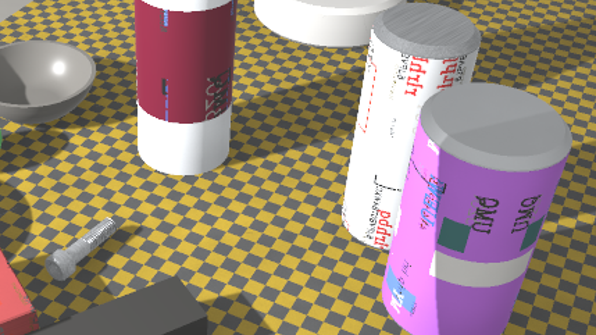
straight-line distance the can @ [392, 103] to the bolt @ [78, 250] (cm): 18
which farther the bolt @ [78, 250] or the spot at [488, 195]: bolt @ [78, 250]
3D distance between the spot at [446, 13] and the spot at [99, 309] (cm): 23
the spot at [70, 268] camera depth (cm): 45
the can @ [392, 103] distance from viewpoint (cm): 44
